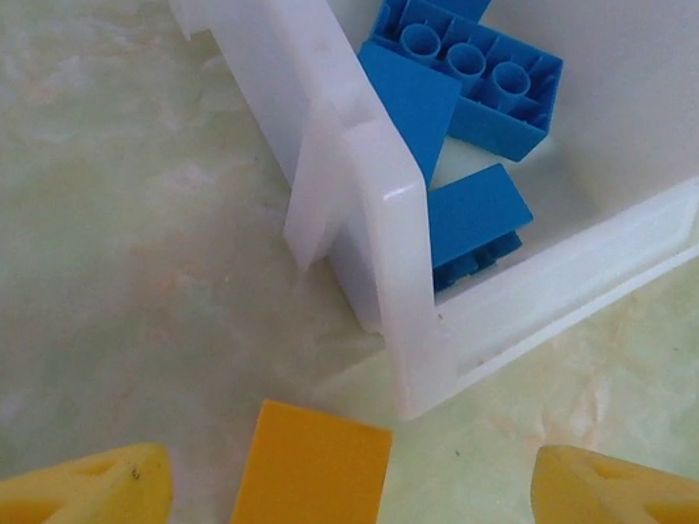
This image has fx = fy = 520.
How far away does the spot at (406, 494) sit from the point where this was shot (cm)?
14.7 centimeters
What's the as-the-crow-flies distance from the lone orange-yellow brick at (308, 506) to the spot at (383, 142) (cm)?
7.9 centimeters
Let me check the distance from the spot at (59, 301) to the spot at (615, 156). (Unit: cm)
18.0 centimeters
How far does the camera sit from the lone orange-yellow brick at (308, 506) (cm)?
11.2 centimeters
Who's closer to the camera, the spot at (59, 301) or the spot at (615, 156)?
The spot at (59, 301)
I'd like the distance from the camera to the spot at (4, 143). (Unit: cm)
15.6 centimeters
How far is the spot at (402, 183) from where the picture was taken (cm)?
8.9 centimeters
